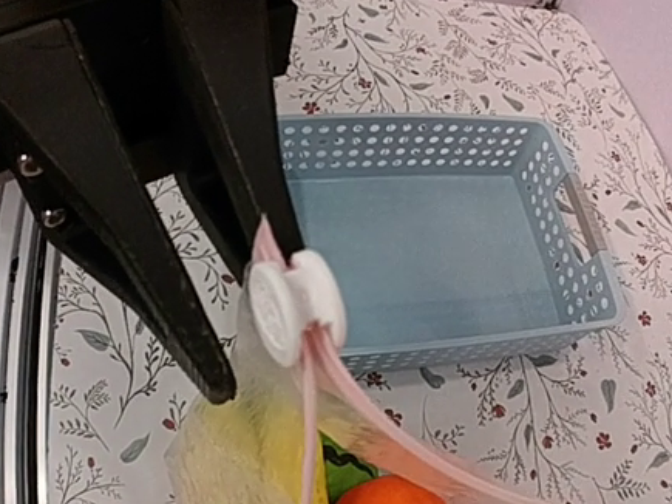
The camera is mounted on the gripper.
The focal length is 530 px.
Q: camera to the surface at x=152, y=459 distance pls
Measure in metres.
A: about 0.360 m
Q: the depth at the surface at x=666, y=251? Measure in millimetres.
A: about 525 mm
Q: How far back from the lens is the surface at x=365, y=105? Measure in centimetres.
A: about 56.2 cm
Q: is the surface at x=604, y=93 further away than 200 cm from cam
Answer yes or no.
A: no
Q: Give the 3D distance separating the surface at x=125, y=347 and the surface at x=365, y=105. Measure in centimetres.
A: about 35.2 cm
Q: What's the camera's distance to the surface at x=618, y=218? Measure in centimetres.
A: about 53.6 cm
